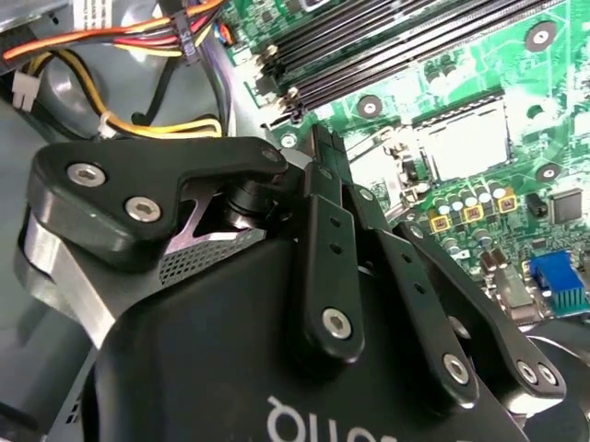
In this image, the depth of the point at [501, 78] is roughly 6.6 inches.
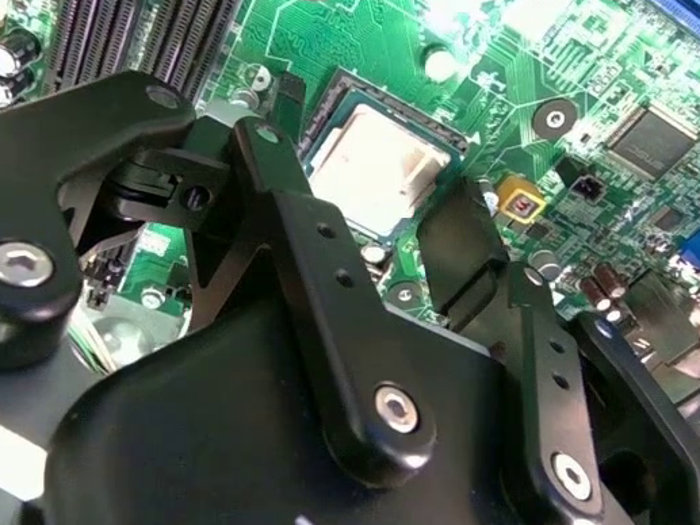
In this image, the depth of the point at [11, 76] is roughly 5.0 inches.
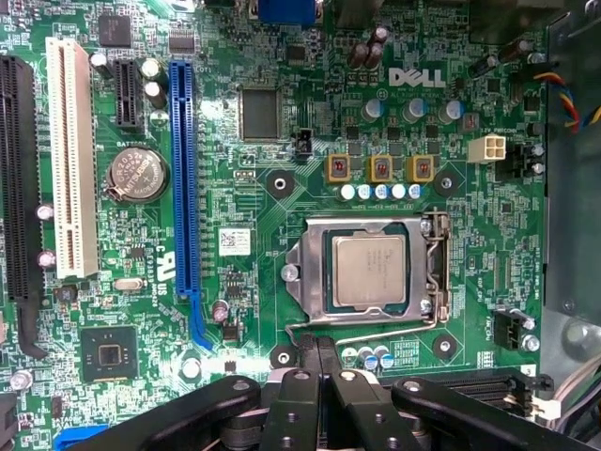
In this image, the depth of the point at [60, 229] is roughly 5.3 inches.
